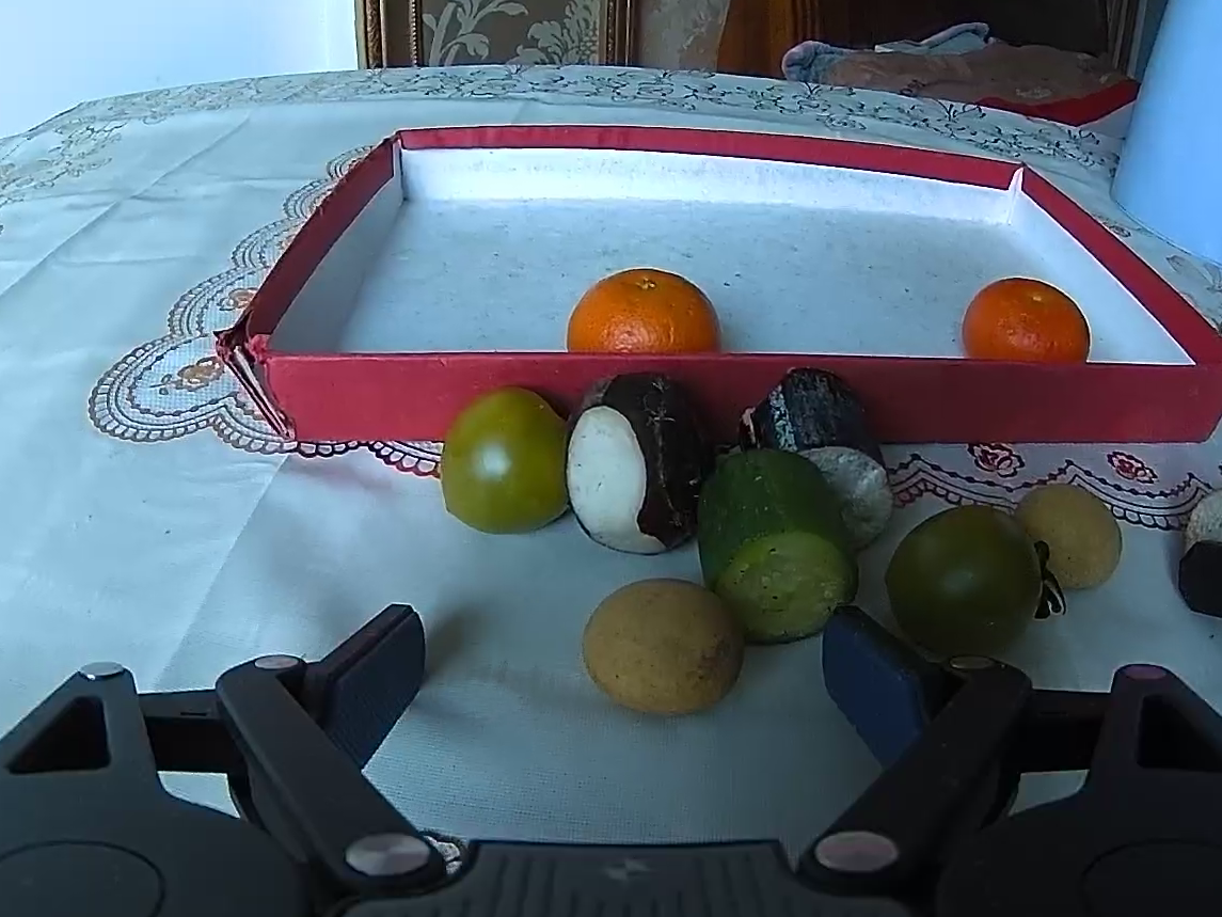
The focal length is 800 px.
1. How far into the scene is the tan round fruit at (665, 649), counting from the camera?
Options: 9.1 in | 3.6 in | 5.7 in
5.7 in
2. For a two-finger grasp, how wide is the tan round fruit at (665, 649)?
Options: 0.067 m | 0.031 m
0.031 m
